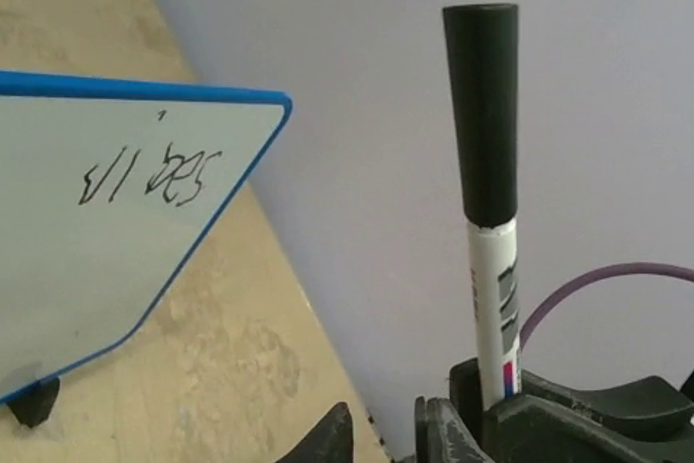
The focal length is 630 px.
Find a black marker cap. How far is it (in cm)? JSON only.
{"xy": [479, 24], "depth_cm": 9.9}
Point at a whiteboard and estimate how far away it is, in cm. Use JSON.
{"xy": [16, 197], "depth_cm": 21.6}
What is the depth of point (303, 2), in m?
0.680
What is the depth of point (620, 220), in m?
0.642
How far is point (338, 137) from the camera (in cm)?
70.4
